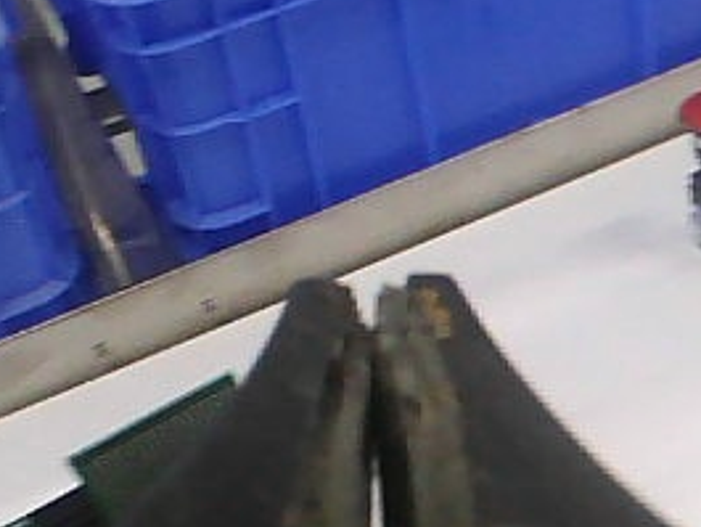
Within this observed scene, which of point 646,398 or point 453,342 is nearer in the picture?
point 453,342

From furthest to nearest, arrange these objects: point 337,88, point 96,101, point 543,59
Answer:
point 96,101 > point 543,59 > point 337,88

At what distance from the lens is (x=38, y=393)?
652mm

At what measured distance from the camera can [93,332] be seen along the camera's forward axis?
0.648 metres

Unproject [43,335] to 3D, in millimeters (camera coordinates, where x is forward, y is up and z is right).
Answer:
(638, -33, -147)

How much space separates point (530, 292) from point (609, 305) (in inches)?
1.60

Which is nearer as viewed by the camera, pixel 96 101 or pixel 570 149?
pixel 570 149

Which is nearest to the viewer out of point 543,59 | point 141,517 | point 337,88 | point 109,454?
point 141,517

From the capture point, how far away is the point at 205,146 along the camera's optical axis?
63.2cm

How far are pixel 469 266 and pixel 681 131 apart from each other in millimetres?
166

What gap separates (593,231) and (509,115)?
8.2 centimetres

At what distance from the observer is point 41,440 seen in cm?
62.2

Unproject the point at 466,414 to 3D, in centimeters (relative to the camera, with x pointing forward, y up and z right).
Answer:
(9.4, -1.0, 0.8)

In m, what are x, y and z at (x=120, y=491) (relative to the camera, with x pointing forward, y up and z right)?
(0.453, -0.075, -0.077)

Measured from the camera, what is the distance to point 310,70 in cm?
63.0

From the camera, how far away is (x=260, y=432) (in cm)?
9.4

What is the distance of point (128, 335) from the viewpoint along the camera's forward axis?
25.84 inches

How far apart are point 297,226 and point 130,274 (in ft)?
0.283

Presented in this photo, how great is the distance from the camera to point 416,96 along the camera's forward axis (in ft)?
2.176

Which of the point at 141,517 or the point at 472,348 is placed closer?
the point at 141,517

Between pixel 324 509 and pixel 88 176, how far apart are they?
0.663 metres

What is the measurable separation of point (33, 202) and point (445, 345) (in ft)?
1.749

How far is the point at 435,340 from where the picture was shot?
10.7cm
